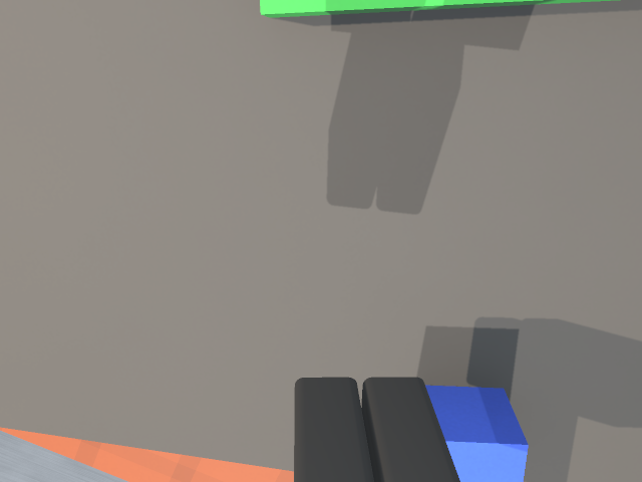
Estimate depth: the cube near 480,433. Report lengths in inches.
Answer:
Estimated at 4.6 in.
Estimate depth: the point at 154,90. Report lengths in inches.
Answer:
Estimated at 4.5 in.
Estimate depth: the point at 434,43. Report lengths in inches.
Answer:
Estimated at 4.3 in.
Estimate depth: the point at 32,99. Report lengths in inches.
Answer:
Estimated at 4.6 in.
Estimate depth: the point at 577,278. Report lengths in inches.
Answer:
Estimated at 4.8 in.
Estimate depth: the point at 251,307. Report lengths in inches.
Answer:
Estimated at 5.1 in.
